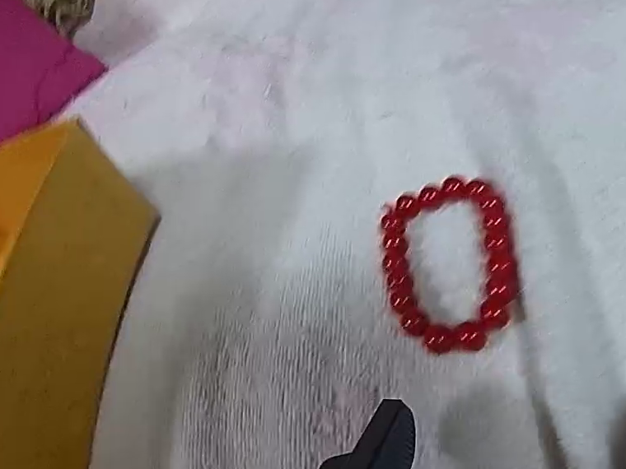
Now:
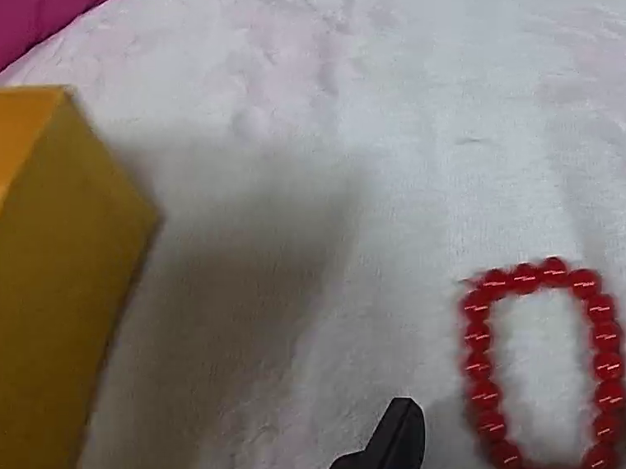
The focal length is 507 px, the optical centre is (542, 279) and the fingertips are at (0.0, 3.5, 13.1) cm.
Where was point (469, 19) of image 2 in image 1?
[388, 28]
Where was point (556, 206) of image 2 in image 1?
[459, 145]
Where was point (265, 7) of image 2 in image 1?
[225, 57]
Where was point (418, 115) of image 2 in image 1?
[348, 106]
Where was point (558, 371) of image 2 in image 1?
[461, 258]
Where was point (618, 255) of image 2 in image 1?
[509, 166]
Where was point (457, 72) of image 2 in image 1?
[378, 69]
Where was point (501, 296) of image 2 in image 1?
[414, 215]
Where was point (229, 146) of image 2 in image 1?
[206, 160]
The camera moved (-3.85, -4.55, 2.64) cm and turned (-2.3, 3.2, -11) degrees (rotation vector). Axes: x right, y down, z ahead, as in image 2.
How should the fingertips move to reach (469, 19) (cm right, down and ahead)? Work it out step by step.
Match in image 1: (388, 28)
Lens distortion: too large to triangulate
Depth by eye ≈ 22.4 cm
Right of the camera ≈ -3.6 cm
Down from the camera ≈ -12.8 cm
From the fingertips = (right, down, depth) - fingertips = (-3.6, -12.8, 22.4) - (0.0, 3.5, 13.1) = (-3.6, -16.3, 9.3) cm
Would the fingertips close on that exact spot? no
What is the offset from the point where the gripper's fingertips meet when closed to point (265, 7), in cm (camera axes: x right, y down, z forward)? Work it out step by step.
Match in image 1: (225, 57)
Lens distortion: too large to triangulate
Depth by eye ≈ 21.1 cm
Right of the camera ≈ -14.7 cm
Down from the camera ≈ -14.4 cm
From the fingertips = (right, down, depth) - fingertips = (-14.7, -14.4, 21.1) - (0.0, 3.5, 13.1) = (-14.7, -17.9, 8.0) cm
Would the fingertips close on that exact spot? no
